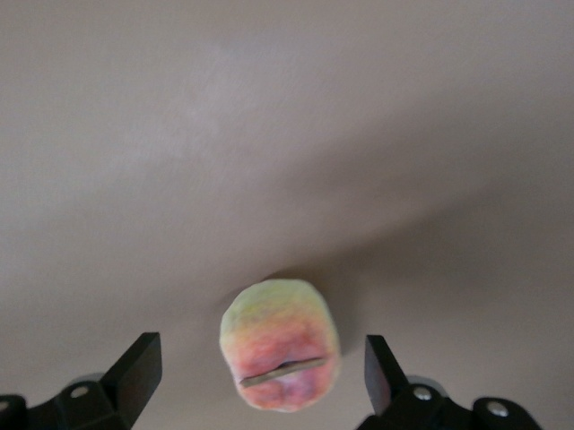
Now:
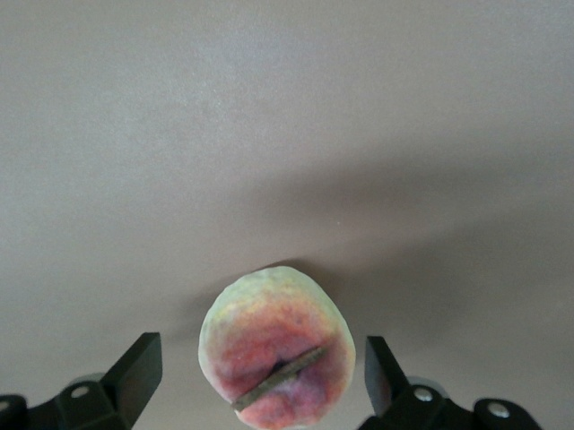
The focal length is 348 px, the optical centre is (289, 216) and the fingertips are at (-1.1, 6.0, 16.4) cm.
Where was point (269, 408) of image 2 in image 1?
[267, 391]
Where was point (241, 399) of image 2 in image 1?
[250, 380]
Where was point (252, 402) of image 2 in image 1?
[257, 384]
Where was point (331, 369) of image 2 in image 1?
[322, 375]
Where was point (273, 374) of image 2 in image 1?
[280, 367]
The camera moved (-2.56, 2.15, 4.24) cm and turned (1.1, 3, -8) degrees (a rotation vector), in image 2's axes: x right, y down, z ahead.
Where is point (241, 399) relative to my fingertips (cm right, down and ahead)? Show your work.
In image 1: (250, 380)
Lens distortion: small
Without the rotation = (250, 380) rotated by (-1.1, -3, 8) degrees = (208, 381)
Parallax in x = 208 - 241 = -33 px
Pixels from centre = 208 - 289 = -81 px
Depth = (focal length * move right - pixels from centre * move ahead) / parallax = (348 * (-2.56) - (-81) * 4.24) / (-33) = (-890.88 - (-343.44)) / (-33) = -547.44 / (-33) = 16.6 cm
Right of the camera = (x - centre x) * depth / focal length = (241 - 289) * 16.6 / 348 = -2.3 cm
Down from the camera = (y - centre y) * depth / focal length = (399 - 216) * 16.6 / 348 = 8.7 cm
Offset = (right, down, depth) - fingertips = (-2.3, 8.7, 16.6) - (-1.1, 6.0, 16.4) = (-1.2, 2.7, 0.2) cm
Would the fingertips close on that exact spot? no
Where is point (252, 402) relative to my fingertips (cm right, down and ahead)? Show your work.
In image 1: (257, 384)
Lens distortion: small
Without the rotation = (257, 384) rotated by (-1.1, -3, 8) degrees = (214, 386)
Parallax in x = 214 - 252 = -38 px
Pixels from centre = 214 - 289 = -75 px
Depth = (focal length * move right - pixels from centre * move ahead) / parallax = (348 * (-2.56) - (-75) * 4.24) / (-38) = (-890.88 - (-318)) / (-38) = -572.88 / (-38) = 15.1 cm
Right of the camera = (x - centre x) * depth / focal length = (252 - 289) * 15.1 / 348 = -1.6 cm
Down from the camera = (y - centre y) * depth / focal length = (402 - 216) * 15.1 / 348 = 8.1 cm
Offset = (right, down, depth) - fingertips = (-1.6, 8.1, 15.1) - (-1.1, 6.0, 16.4) = (-0.5, 2.1, -1.3) cm
Would the fingertips close on that exact spot? no
